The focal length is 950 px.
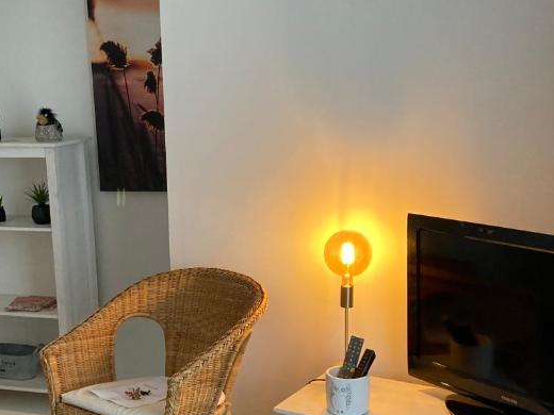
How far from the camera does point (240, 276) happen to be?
314cm

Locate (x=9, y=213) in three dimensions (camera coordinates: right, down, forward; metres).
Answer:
(-1.21, 0.03, 4.25)

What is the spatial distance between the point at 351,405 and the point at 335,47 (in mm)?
1153

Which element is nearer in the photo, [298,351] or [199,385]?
[199,385]

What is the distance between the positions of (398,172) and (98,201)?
155 cm

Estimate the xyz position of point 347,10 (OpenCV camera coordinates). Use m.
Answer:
(0.23, -0.63, 3.08)

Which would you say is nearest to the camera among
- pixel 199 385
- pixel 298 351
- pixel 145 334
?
pixel 199 385

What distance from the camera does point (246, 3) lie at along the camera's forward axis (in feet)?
10.5

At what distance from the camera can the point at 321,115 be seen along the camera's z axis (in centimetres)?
316

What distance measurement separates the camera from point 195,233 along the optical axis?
11.1ft

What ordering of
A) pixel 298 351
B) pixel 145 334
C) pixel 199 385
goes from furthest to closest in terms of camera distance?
1. pixel 145 334
2. pixel 298 351
3. pixel 199 385

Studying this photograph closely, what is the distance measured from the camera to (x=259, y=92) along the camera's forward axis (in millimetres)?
3225

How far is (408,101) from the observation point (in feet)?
10.0

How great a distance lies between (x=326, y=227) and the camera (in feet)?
10.5

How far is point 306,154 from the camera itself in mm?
3194

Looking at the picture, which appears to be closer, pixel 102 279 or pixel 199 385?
pixel 199 385

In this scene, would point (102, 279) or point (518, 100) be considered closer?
point (518, 100)

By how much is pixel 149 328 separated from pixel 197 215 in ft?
2.85

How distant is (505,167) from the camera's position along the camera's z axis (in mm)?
2946

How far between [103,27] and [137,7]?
17cm

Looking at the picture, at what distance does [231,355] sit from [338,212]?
64cm

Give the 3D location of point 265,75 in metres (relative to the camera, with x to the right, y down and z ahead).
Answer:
(-0.04, -0.44, 3.21)

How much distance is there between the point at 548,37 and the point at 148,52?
1.69 m
